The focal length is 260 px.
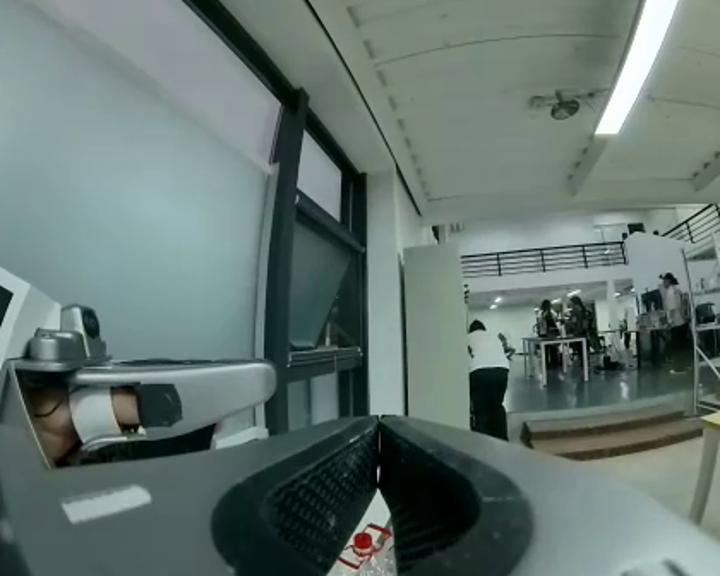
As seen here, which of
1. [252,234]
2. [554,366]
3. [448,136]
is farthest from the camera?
[554,366]

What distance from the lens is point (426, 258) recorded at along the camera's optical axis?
1.693 metres

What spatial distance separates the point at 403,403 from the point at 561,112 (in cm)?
208.9

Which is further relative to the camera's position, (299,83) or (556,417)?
(556,417)

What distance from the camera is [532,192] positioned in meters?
2.490

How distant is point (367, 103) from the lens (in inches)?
55.96

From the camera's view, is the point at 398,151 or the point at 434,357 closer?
the point at 434,357

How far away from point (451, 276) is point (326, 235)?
843 millimetres

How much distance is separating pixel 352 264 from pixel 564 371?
14.753 ft

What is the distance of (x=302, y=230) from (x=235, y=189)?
0.449 meters

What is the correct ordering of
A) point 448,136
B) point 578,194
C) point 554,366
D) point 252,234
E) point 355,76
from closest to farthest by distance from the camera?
1. point 252,234
2. point 355,76
3. point 448,136
4. point 578,194
5. point 554,366

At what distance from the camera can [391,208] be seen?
1875 millimetres

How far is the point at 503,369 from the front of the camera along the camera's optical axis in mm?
2159

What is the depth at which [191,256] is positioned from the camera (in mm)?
795

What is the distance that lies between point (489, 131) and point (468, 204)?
1.088 meters

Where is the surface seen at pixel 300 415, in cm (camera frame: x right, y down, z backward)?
(-33.3, 69.7, -132.1)

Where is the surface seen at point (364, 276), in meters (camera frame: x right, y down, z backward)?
(0.030, -0.081, -1.851)

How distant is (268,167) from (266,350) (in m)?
0.819

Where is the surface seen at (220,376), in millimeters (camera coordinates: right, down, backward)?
(-67, 42, -114)

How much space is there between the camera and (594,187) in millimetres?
2089

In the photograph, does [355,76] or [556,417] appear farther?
[556,417]

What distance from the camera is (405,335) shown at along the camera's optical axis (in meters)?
1.716

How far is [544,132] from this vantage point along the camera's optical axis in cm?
165.2
